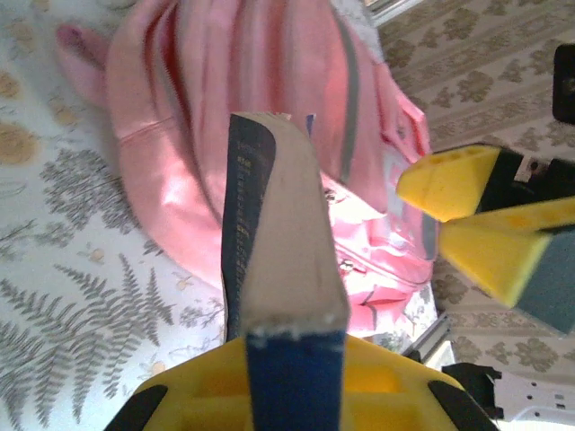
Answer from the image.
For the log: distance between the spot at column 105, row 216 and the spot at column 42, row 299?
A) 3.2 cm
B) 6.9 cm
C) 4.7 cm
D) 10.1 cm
B) 6.9 cm
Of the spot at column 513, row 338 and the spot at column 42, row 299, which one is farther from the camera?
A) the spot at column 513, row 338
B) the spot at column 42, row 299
A) the spot at column 513, row 338
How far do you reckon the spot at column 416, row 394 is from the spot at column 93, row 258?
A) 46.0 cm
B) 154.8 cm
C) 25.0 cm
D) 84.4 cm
C) 25.0 cm
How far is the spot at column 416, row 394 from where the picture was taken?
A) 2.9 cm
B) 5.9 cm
B) 5.9 cm
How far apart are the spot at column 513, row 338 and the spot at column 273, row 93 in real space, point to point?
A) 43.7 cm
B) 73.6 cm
B) 73.6 cm
